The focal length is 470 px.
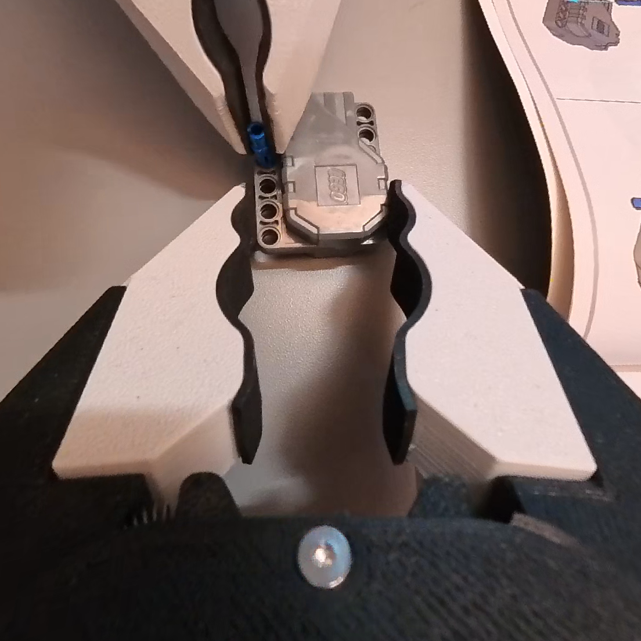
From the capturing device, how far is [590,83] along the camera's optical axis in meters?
0.135

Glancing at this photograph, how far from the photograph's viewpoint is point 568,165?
0.397 ft

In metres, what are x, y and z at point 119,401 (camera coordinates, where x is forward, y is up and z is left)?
(0.074, -0.011, 0.030)

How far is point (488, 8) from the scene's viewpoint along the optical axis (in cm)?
15.1

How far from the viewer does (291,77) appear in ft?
0.343

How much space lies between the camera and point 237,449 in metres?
0.080

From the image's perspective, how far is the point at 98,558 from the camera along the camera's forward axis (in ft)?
0.182

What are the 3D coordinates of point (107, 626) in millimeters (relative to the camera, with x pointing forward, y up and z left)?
(51, -28, 20)

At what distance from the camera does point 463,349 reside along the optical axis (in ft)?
0.266

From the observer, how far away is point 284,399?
0.477ft

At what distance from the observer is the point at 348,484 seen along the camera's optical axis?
14.5 cm

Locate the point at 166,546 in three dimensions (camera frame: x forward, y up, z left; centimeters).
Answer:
(5.6, -2.3, 1.6)

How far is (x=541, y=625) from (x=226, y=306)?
7.0 cm
